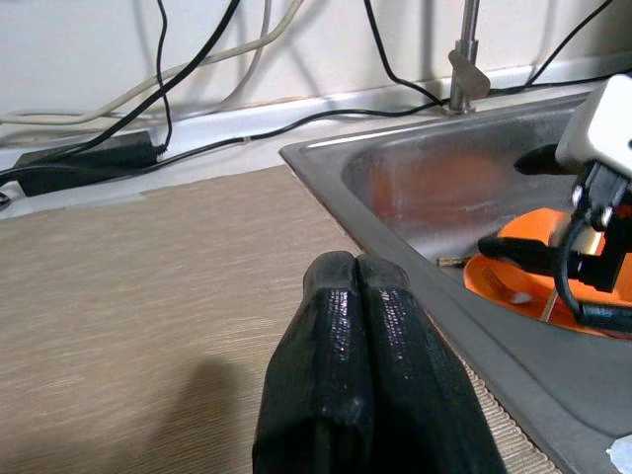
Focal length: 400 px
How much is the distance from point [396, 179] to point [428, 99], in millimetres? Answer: 152 millimetres
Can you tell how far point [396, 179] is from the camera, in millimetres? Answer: 490 millimetres
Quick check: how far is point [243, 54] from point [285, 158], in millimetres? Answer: 146 millimetres
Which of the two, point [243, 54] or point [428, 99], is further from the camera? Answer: Point [428, 99]
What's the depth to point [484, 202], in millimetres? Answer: 568 millimetres
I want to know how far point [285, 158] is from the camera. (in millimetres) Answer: 434 millimetres
